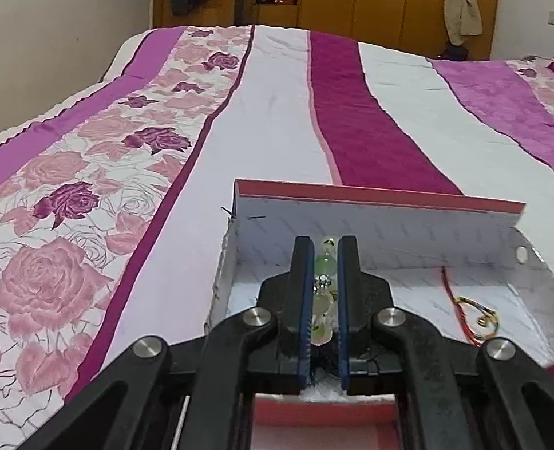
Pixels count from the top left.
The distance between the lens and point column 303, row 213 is twenty-nine centimetres.
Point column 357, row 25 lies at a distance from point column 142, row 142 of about two hundred twenty-six centimetres.
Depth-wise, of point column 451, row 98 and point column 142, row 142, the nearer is point column 142, row 142.
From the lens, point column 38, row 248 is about thirty centimetres away.
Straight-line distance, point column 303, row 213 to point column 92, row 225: twenty-two centimetres.
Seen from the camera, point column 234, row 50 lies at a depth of one hundred two centimetres.
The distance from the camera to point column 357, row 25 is two hundred nineteen centimetres.
